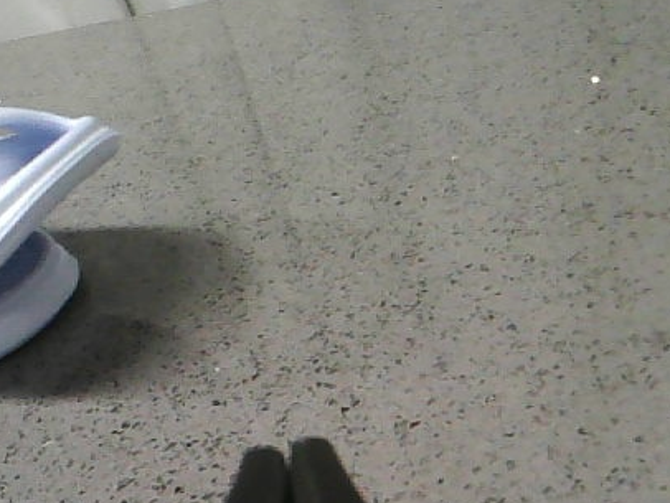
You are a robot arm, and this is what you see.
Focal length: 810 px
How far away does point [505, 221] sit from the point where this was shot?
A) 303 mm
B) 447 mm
A)

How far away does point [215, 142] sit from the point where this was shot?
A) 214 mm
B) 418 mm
B)

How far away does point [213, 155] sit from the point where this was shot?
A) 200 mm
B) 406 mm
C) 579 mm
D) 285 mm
B)

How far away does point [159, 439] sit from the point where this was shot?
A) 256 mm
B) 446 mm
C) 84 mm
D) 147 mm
A)

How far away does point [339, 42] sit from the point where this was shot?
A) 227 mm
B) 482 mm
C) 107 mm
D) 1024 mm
B)

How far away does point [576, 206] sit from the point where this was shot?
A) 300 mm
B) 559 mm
A)

